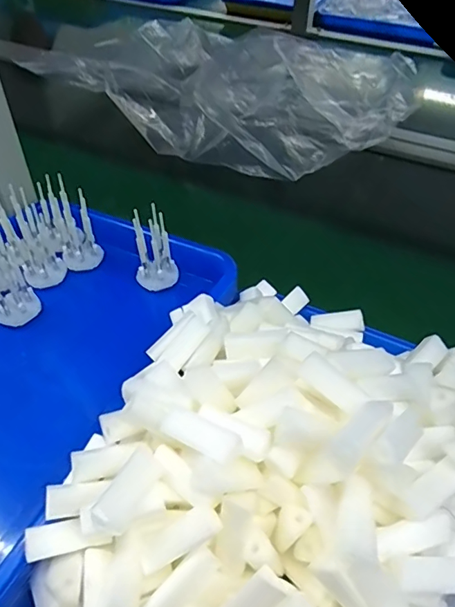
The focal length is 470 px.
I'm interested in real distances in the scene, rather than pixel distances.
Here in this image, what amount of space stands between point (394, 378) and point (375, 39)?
3.841 ft

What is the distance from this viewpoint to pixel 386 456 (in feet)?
0.813

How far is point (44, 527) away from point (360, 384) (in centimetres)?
20.4

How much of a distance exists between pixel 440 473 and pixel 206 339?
168 mm

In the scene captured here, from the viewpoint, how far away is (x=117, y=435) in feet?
0.955

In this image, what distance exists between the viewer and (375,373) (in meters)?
0.311

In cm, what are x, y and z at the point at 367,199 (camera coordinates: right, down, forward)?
(23.7, -17.6, 80.3)

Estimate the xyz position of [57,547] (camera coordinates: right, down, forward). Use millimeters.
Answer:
(-94, 135, 263)

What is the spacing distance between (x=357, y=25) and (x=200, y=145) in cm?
74.3

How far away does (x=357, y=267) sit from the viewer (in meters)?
0.835

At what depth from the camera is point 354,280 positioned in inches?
33.09

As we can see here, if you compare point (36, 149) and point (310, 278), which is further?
point (36, 149)

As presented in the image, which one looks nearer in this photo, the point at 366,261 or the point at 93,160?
the point at 366,261

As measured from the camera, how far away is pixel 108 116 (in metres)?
0.875

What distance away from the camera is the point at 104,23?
4.918 feet

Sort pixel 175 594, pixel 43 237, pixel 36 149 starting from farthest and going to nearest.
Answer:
pixel 36 149 > pixel 43 237 > pixel 175 594

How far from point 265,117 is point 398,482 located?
662mm

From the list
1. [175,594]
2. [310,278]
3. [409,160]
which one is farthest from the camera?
[310,278]

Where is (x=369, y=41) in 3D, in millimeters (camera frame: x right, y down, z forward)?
(360, -665, 1202)

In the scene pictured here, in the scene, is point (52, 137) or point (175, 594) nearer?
point (175, 594)

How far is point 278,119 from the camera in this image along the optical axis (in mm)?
787

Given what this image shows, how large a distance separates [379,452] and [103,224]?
1.167 ft

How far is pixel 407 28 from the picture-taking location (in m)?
1.188
